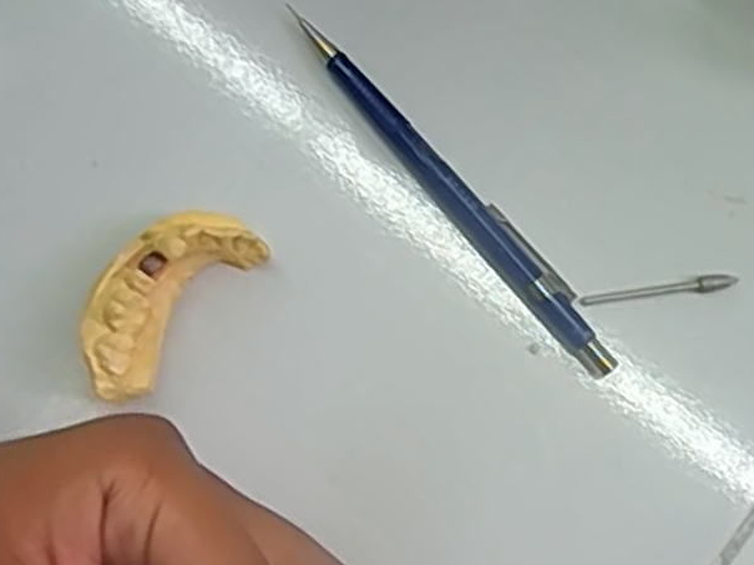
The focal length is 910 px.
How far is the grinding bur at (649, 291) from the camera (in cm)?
26.4
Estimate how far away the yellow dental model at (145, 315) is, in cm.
25.0
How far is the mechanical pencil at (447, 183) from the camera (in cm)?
26.5
